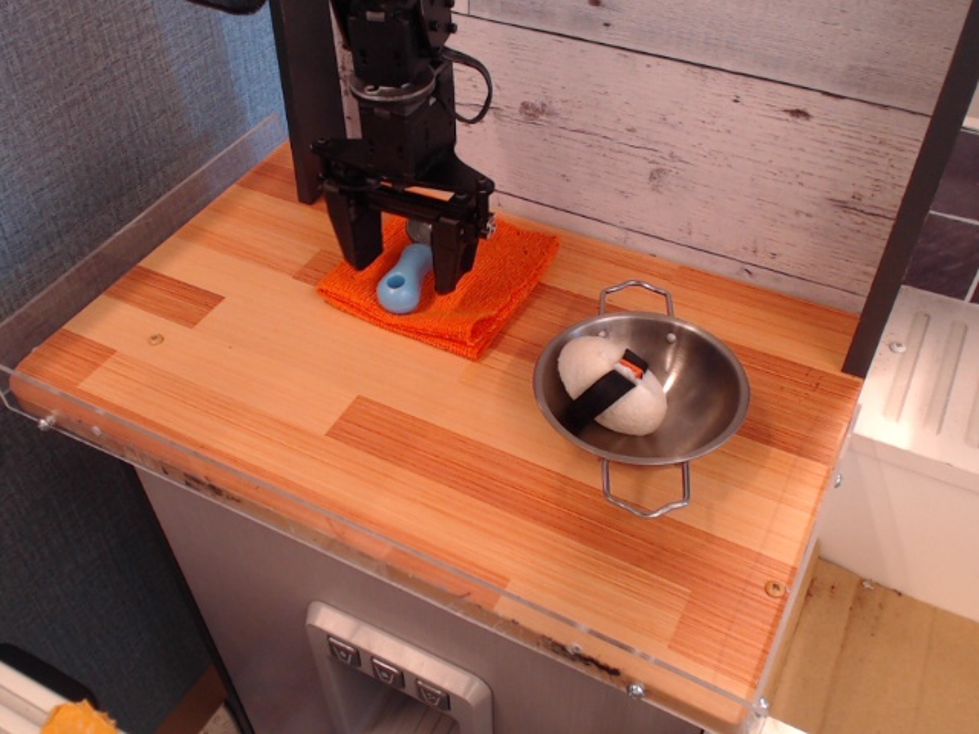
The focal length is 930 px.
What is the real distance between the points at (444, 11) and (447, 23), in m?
0.008
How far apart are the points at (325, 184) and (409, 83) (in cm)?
8.3
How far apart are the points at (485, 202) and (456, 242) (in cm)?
2.4
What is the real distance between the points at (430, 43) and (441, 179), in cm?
6.5
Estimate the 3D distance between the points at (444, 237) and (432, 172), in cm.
3.3
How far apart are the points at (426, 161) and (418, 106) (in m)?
0.031
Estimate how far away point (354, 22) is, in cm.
40.9
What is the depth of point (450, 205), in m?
0.460
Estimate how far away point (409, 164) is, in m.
0.448
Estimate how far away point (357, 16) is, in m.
0.407
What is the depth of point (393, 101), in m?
0.421
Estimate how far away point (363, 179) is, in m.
0.488
